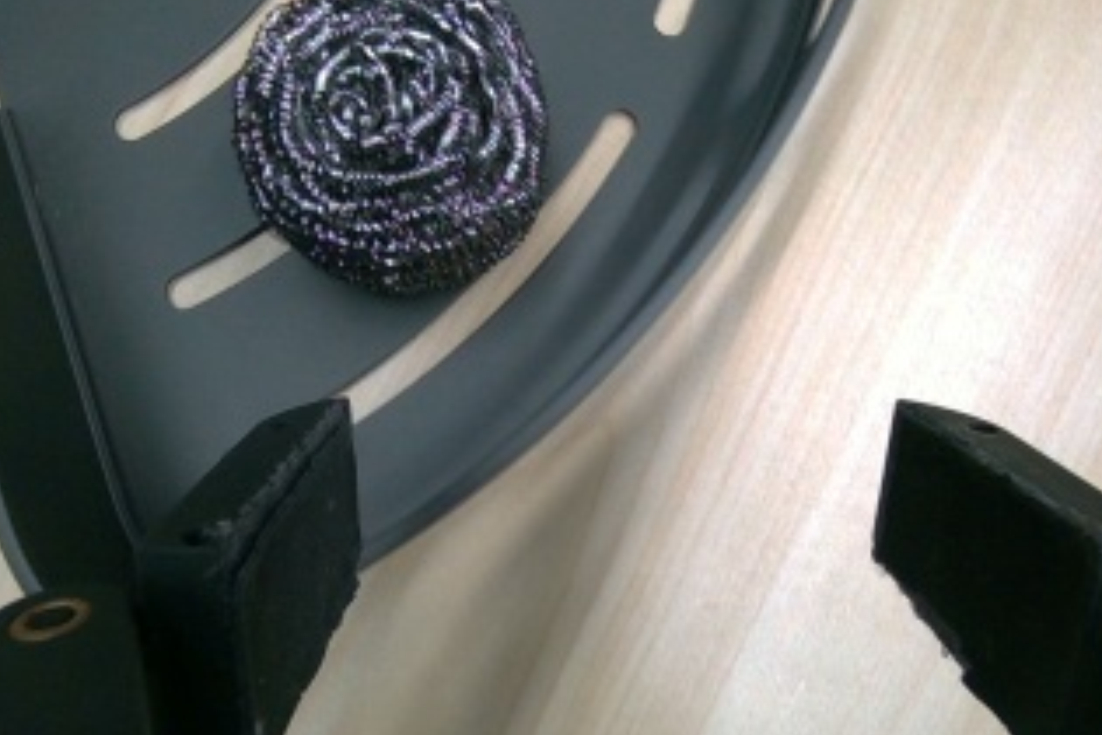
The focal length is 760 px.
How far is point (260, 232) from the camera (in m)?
0.168
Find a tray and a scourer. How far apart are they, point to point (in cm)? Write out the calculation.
Tray: at (547, 355), depth ≈ 16.5 cm
Scourer: at (390, 127), depth ≈ 12.9 cm
Gap across the image ≈ 4.5 cm
Depth gap = 16.5 - 12.9 = 3.6 cm
Straight-line distance = √(gap across the image² + depth gap²) = √(4.5² + 3.6²) = 5.8 cm
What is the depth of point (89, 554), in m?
0.140
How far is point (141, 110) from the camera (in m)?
0.170
